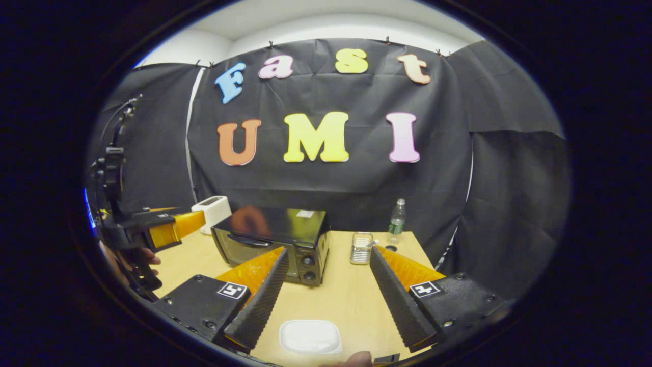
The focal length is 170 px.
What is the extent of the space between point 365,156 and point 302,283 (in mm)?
695

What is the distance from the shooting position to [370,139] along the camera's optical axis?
0.789m

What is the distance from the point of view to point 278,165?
868mm

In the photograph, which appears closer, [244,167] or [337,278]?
[337,278]

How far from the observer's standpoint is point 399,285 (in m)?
0.072

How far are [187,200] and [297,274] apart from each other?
0.936m

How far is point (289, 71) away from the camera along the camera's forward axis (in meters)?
0.725

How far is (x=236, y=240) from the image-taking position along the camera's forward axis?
0.366 metres

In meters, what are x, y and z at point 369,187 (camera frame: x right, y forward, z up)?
(0.222, 0.826, -0.001)

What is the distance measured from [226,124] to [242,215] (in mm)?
738

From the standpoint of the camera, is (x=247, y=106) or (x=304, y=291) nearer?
(x=304, y=291)

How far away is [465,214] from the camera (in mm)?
729

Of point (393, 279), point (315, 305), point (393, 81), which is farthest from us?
point (393, 81)

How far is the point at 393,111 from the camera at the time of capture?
0.748 meters

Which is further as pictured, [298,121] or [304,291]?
[298,121]

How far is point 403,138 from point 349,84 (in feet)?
1.488

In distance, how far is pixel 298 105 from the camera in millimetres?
791

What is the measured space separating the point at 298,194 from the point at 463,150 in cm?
104.9

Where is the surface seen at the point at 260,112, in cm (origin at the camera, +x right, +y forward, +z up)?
(-38.6, 80.2, 49.2)

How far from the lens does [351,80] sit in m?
0.732

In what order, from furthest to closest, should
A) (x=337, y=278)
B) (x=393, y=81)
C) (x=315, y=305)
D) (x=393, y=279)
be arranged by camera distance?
(x=393, y=81)
(x=337, y=278)
(x=315, y=305)
(x=393, y=279)

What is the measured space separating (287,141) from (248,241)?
0.643 m

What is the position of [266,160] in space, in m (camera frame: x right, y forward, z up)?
(-0.340, 0.868, 0.172)
